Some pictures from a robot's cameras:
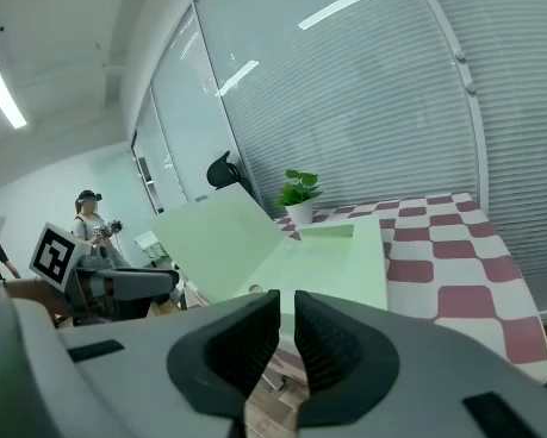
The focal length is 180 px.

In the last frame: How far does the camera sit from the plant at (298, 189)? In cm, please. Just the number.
66.4
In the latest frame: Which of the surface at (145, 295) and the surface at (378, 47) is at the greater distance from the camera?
surface at (378, 47)
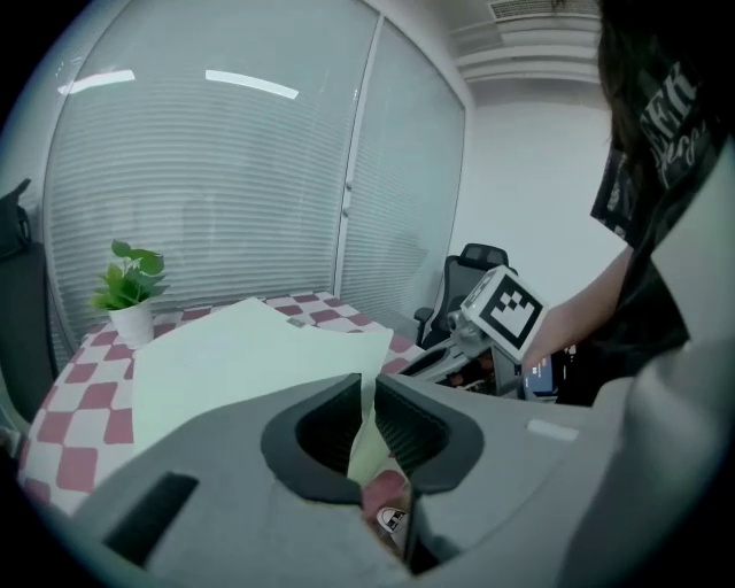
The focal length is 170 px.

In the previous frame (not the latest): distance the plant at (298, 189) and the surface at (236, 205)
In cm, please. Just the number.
26.7
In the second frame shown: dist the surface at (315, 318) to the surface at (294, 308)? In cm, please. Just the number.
9.3
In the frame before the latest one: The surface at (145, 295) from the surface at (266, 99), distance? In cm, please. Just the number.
90.6
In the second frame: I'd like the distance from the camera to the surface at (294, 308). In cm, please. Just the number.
51.5
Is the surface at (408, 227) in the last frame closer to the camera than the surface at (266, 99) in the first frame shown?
no
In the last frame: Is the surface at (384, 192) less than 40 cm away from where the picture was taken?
no
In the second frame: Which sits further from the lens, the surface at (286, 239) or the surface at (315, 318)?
surface at (286, 239)
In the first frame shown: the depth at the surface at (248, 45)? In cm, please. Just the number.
68.0
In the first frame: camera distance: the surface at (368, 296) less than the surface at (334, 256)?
yes
